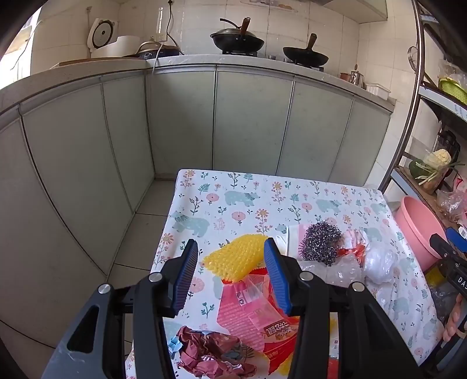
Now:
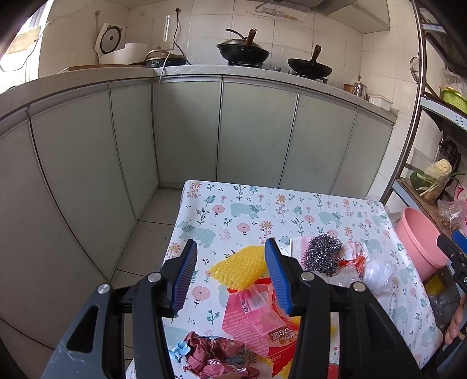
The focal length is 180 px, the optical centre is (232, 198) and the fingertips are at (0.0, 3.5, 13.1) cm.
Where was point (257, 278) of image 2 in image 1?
[252, 268]
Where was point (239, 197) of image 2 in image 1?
[234, 185]
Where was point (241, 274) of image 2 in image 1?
[235, 264]
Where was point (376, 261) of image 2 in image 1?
[376, 250]
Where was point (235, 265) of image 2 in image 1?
[229, 255]
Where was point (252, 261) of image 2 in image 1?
[247, 250]
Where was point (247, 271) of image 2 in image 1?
[242, 261]
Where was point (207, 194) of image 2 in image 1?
[201, 182]
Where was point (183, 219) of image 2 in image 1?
[176, 209]
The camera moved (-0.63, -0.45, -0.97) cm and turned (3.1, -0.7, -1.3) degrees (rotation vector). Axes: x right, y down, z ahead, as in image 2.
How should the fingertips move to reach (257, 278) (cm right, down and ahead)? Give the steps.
In image 1: (252, 268)
Lens distortion: small
With the camera's turn undone = (252, 268) rotated by (-3.1, 0.7, 1.3) degrees = (253, 280)
Disparity in x = 253 - 257 = -4 px, too small to triangulate
Depth ≈ 19.3 cm
Right of the camera ≈ 2.9 cm
Down from the camera ≈ 9.3 cm
From the fingertips = (right, down, depth) - fingertips = (2.9, 9.3, 19.3) - (0.0, 3.5, 13.1) = (2.9, 5.8, 6.2) cm
Between the fingers? no
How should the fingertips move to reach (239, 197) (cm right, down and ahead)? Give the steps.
In image 1: (234, 185)
Lens distortion: small
With the camera's turn undone = (234, 185) rotated by (-3.1, 0.7, 1.3) degrees = (236, 195)
Disparity in x = 236 - 239 = -3 px, too small to triangulate
Depth ≈ 36.5 cm
Right of the camera = (x - centre x) · depth / focal length = (239 - 232) · 36.5 / 180 = 1.4 cm
Down from the camera = (y - centre y) · depth / focal length = (197 - 198) · 36.5 / 180 = -0.2 cm
From the fingertips = (right, down, depth) - fingertips = (1.4, -0.2, 36.5) - (0.0, 3.5, 13.1) = (1.4, -3.7, 23.4) cm
Between the fingers? no
